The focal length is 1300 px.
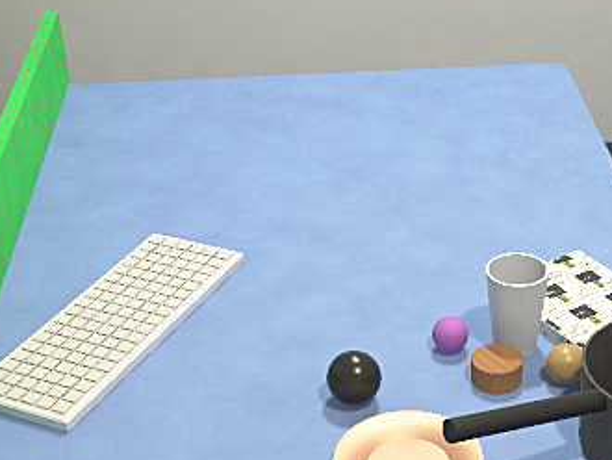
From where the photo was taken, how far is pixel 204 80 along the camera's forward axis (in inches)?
82.40

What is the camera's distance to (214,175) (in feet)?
5.934

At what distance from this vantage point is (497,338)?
54.96 inches

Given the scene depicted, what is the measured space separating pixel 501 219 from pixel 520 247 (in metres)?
0.073

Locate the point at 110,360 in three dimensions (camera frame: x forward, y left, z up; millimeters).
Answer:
(1412, 209, -140)

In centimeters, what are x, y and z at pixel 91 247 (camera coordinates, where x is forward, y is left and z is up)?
(165.4, 26.6, -2.2)

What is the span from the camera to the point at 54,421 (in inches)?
52.51

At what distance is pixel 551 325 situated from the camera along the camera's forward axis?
1.419m

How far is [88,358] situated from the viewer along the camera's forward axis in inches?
55.69

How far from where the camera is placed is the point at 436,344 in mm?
1404

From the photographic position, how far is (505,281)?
4.621ft
